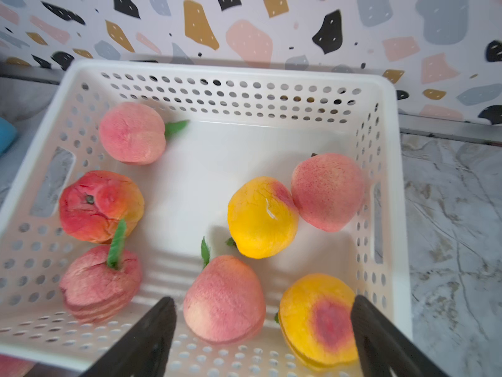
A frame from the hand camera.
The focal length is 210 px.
Seen from the wrist camera, should the robot steer its gripper left or right to retreat from the pink peach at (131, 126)?
Right.
To tow the pink peach closer to the centre of the photo, which side of it should the rope be tied to, left or right?
Right.
